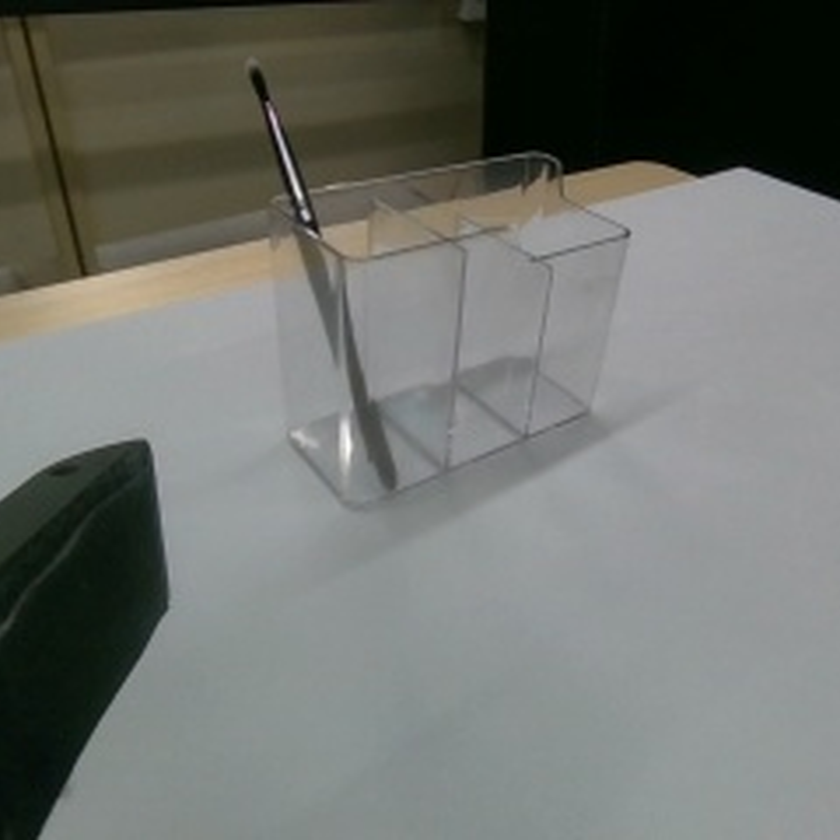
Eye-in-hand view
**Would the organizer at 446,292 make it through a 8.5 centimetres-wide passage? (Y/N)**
N

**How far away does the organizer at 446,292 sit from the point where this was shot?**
251 millimetres

